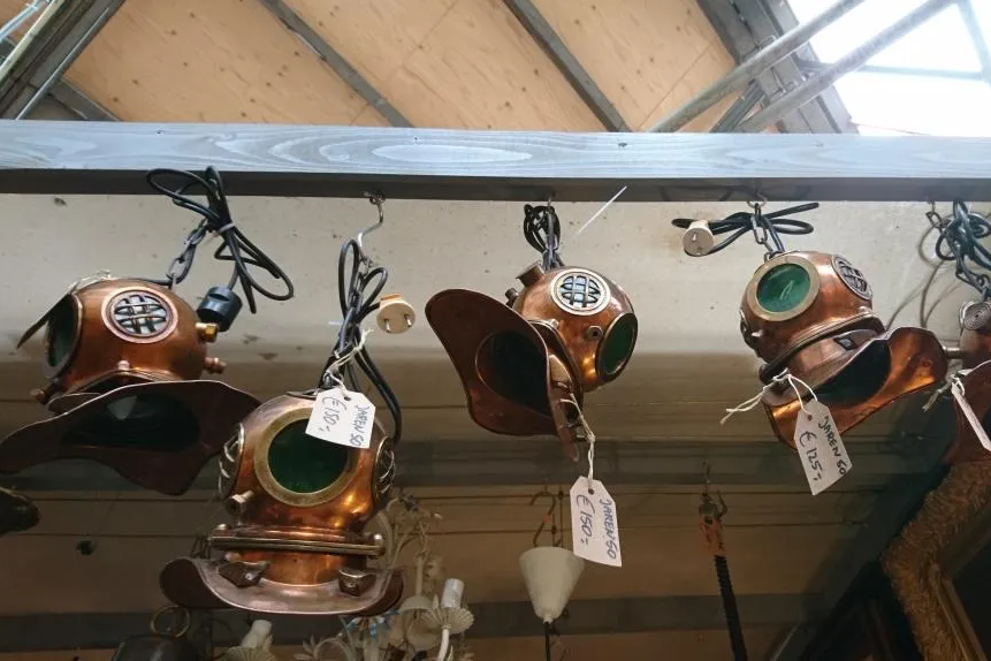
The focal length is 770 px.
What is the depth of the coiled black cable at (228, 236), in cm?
133.6
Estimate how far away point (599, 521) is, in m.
1.105
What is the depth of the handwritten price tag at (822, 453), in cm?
115.4
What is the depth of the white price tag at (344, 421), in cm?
103.8
